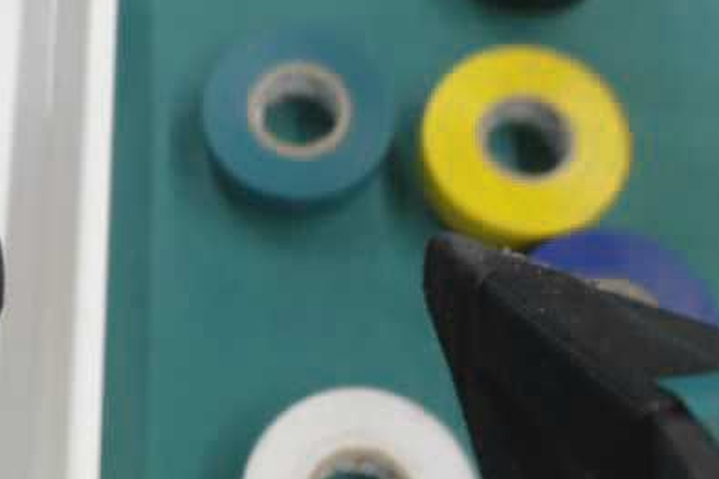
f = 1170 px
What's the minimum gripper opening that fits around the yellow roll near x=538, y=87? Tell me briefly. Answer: 0.076 m, roughly.
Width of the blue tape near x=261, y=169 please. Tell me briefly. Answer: That'd be about 0.069 m.
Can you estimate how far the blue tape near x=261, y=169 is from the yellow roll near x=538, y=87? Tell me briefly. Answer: Roughly 0.109 m in a straight line.
